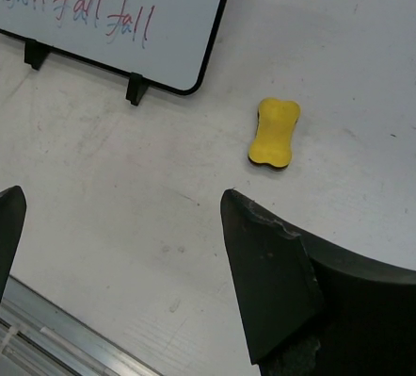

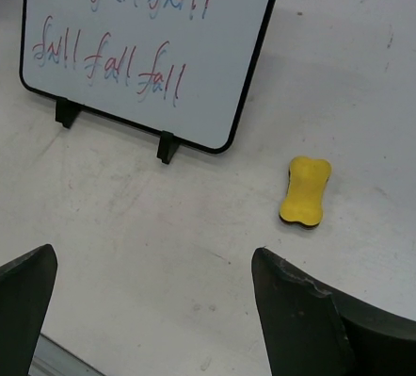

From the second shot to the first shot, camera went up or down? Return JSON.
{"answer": "down"}

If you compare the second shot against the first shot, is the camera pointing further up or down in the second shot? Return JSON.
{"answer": "up"}

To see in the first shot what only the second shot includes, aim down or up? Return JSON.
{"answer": "up"}

